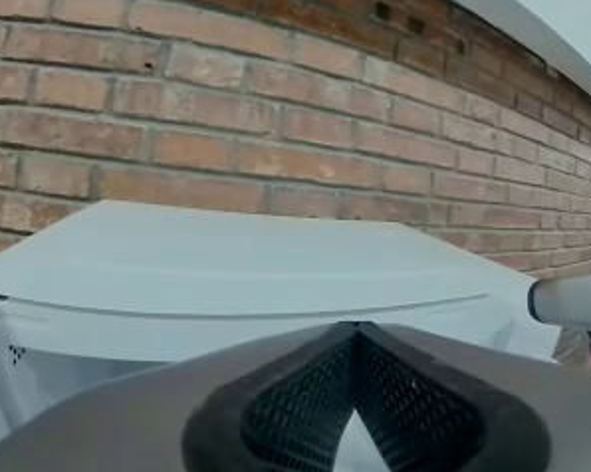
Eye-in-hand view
the microwave @ (233,262) camera distance (centimeters) ... 23.3
3D dist the spot at (167,118) to the spot at (236,62) (centimeters) ... 12.5
3D distance between the microwave @ (233,262) and the spot at (447,431) (centimeters) ... 18.9
the spot at (560,137) z-depth (centimeters) ... 61.9
real distance the spot at (465,169) to the spot at (296,100) (centimeters) ... 37.7
